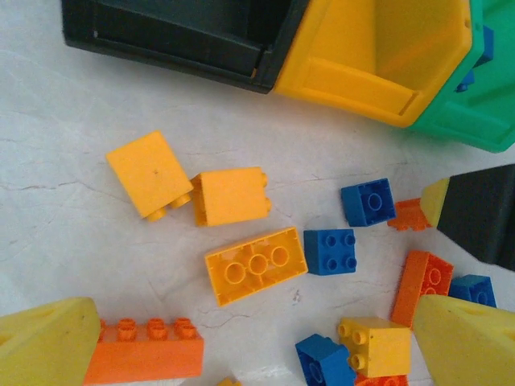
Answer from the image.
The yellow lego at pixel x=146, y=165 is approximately 3.1 centimeters in width.
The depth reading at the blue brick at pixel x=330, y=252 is 22.2 centimeters.
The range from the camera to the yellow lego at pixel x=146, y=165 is 16.9 centimeters.
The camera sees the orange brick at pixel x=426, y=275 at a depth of 25.4 centimeters.
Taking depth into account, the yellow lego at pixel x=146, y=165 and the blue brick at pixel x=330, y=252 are 13.6 centimeters apart.
